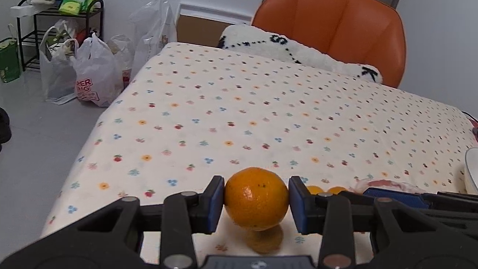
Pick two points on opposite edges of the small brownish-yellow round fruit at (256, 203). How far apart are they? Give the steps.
Actual size ~ 3.5 cm
Endpoints: (256, 167), (256, 230)
Size in the image = 230 - 167 = 63 px
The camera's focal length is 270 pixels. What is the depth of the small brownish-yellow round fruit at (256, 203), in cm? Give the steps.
Distance = focal length * actual size / size in the image = 270 * 3.5 / 63 = 15.0 cm
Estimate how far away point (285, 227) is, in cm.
19.8
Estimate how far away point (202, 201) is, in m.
0.111
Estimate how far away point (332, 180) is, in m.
0.256
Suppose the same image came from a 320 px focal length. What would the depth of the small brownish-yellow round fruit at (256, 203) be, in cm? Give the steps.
Distance = focal length * actual size / size in the image = 320 * 3.5 / 63 = 17.8 cm
